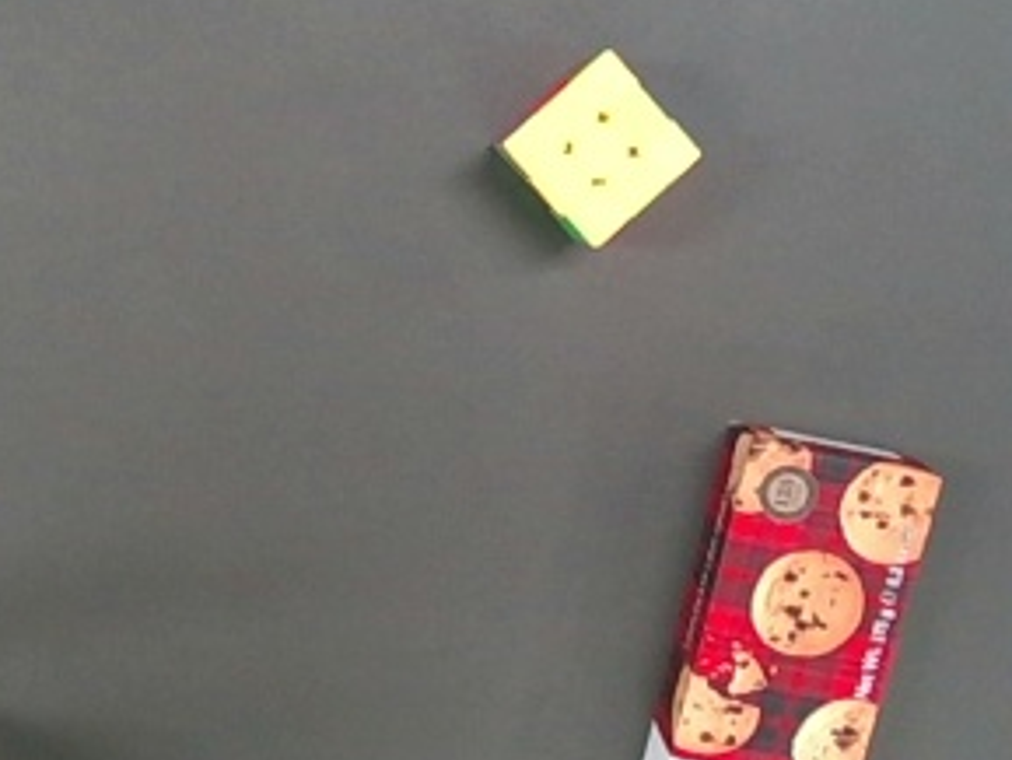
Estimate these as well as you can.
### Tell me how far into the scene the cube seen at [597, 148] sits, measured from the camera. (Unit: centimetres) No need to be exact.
Around 53 cm

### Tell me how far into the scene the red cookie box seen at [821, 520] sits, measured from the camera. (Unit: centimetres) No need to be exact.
Around 57 cm

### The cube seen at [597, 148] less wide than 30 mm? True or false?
False

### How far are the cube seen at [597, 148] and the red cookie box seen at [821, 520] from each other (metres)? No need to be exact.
Around 0.19 m

